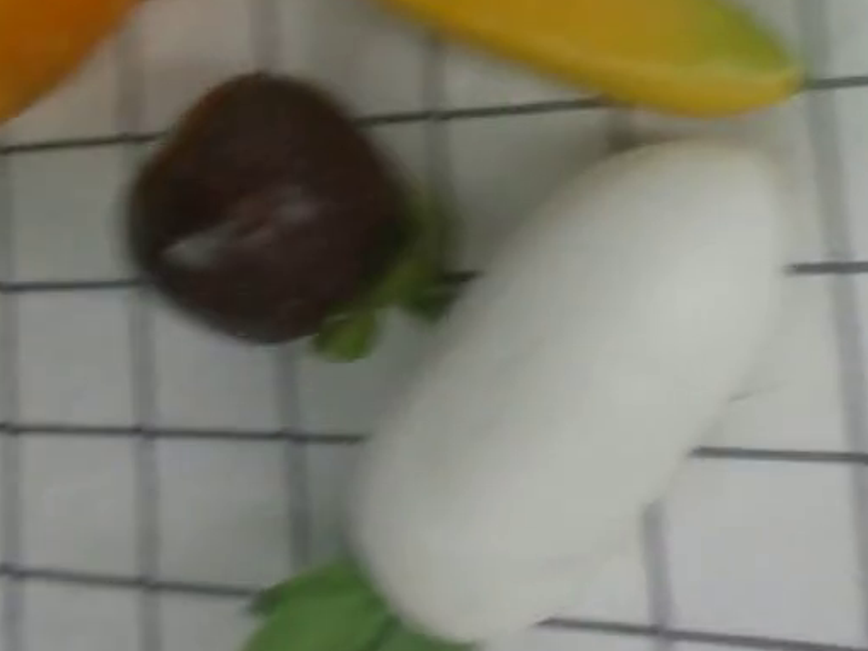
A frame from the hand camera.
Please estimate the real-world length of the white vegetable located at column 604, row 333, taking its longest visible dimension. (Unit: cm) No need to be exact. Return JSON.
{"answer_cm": 12}
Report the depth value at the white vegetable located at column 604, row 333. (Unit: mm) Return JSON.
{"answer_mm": 305}
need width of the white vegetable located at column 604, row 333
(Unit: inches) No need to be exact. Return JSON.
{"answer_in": 2}
